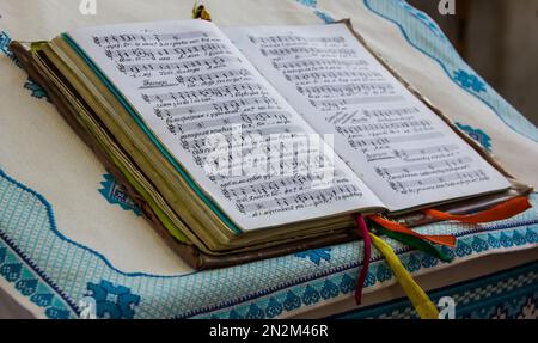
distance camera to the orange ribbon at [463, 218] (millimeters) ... 1158
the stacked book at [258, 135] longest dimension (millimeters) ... 405
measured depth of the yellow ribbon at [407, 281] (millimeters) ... 1086
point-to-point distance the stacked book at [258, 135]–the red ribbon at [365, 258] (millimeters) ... 123
